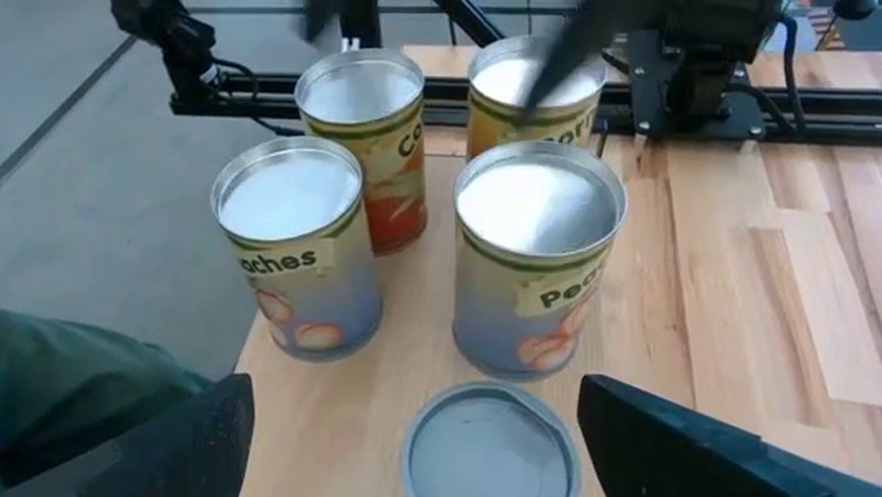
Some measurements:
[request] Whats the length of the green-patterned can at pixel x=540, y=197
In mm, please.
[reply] I make the green-patterned can at pixel x=540, y=197 about 113 millimetres.
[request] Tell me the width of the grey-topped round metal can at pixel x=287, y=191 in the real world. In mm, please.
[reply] Just about 61 millimetres.
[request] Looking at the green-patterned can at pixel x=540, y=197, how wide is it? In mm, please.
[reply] About 58 millimetres across.
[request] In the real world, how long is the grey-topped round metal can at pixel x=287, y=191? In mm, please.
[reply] Approximately 115 millimetres.
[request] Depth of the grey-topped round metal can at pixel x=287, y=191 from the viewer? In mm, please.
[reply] The grey-topped round metal can at pixel x=287, y=191 sits about 241 millimetres away.
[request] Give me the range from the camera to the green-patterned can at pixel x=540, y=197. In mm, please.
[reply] Approximately 217 millimetres.
